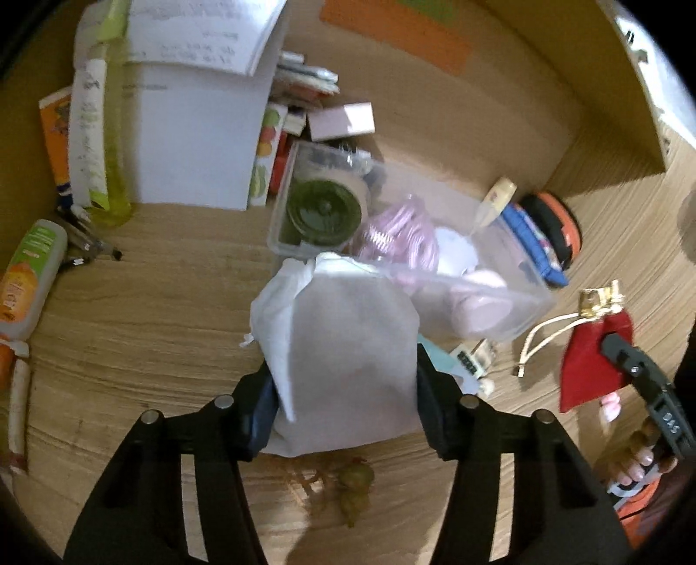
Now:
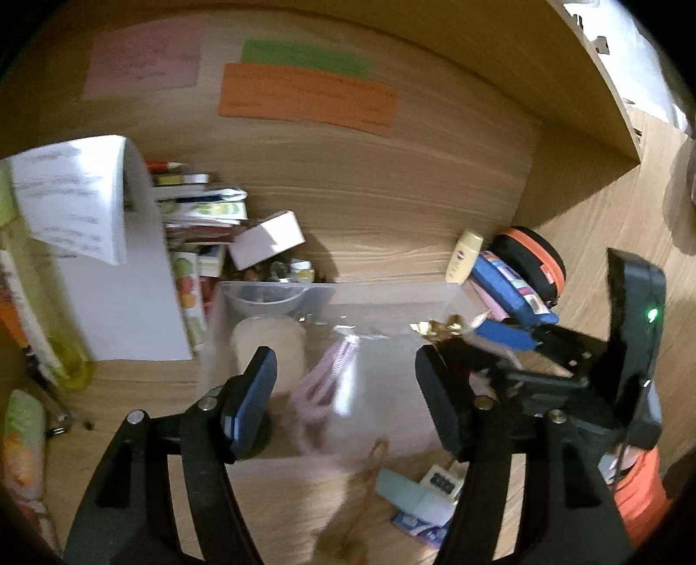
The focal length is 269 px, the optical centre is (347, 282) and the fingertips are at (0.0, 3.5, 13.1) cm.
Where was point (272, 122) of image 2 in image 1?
[363, 37]
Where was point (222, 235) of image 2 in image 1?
[314, 100]
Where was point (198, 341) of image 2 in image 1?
[256, 194]
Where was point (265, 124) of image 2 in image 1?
[357, 37]
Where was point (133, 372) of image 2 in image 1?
[181, 214]
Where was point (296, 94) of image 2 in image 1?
[389, 21]
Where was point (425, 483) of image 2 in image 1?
[453, 356]
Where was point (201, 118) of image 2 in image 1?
[303, 16]
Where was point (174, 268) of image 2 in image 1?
[264, 115]
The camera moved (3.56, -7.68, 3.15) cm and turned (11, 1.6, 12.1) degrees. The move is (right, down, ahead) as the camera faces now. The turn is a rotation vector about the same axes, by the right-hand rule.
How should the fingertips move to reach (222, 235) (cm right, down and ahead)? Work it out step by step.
In image 1: (314, 100)
Lens distortion: large, but it mostly cancels out here
Corrected for the turn = (314, 100) rotated by (-11, -1.6, -12.1) degrees = (281, 177)
Disparity in x = 281 - 222 = 59 px
Pixels from centre = 281 - 347 = -66 px
Depth = (focal length * move right - pixels from centre * move ahead) / disparity = (269 * 3.56 - (-66) * 3.15) / 59 = (957.64 - (-207.9)) / 59 = 1165.54 / 59 = 19.8 cm
Right of the camera ≈ -10.2 cm
Down from the camera ≈ -3.8 cm
From the fingertips = (right, down, depth) - fingertips = (-10.2, -3.8, 19.8) - (0.0, 3.5, 13.1) = (-10.2, -7.3, 6.7) cm
Between the fingers? no
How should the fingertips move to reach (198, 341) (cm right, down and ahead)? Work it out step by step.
In image 1: (256, 194)
Lens distortion: too large to triangulate
Estimated depth ≈ 22.9 cm
Right of the camera ≈ -14.6 cm
Down from the camera ≈ 5.7 cm
From the fingertips = (right, down, depth) - fingertips = (-14.6, 5.7, 22.9) - (0.0, 3.5, 13.1) = (-14.6, 2.2, 9.8) cm
Between the fingers? no
